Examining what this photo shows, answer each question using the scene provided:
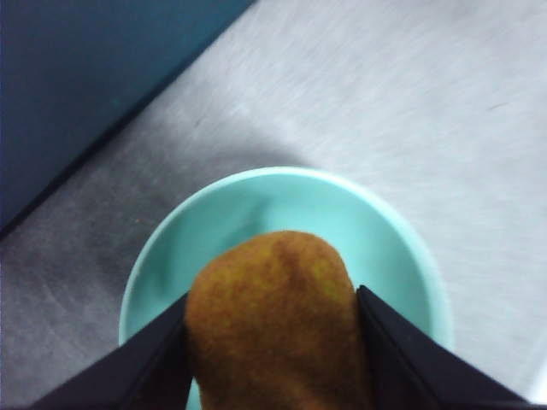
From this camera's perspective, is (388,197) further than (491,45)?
No

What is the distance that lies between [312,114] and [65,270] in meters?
0.151

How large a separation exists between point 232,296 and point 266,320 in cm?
1.0

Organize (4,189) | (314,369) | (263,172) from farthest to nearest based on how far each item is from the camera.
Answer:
(4,189)
(263,172)
(314,369)

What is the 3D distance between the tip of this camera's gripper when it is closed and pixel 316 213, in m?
0.065

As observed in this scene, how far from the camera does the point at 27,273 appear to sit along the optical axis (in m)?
0.185

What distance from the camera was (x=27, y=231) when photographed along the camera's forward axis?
7.42 inches

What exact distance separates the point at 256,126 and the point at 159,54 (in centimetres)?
6.4

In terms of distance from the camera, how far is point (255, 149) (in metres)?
0.211

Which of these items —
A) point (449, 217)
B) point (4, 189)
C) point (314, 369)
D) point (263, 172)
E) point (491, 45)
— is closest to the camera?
point (314, 369)

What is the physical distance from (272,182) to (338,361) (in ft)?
0.277

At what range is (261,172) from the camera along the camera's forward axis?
0.155m

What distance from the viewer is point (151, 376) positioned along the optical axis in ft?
0.274

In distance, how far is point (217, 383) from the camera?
92 mm

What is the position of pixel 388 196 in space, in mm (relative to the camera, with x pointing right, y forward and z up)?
(61, 219, 5)

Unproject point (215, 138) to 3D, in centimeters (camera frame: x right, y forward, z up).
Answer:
(-3.5, 20.9, 3.6)

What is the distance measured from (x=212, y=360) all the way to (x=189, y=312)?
0.57 inches

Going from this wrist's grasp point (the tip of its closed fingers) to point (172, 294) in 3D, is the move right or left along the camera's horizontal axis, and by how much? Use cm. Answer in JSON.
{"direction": "left", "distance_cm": 4.7}

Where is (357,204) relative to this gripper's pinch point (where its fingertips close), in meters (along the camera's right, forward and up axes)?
(0.031, 0.037, 0.030)

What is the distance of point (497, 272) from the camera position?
221 mm

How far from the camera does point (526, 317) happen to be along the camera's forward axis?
0.219 meters

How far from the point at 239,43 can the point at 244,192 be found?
0.104 meters

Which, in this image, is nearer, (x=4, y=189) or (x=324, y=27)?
(x=4, y=189)

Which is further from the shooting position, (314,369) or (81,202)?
(81,202)

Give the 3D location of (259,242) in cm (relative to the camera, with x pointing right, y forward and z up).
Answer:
(-0.6, 10.8, -1.0)

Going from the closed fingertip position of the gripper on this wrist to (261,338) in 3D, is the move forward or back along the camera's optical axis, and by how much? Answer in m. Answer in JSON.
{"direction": "back", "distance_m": 0.031}

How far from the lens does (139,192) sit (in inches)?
7.83
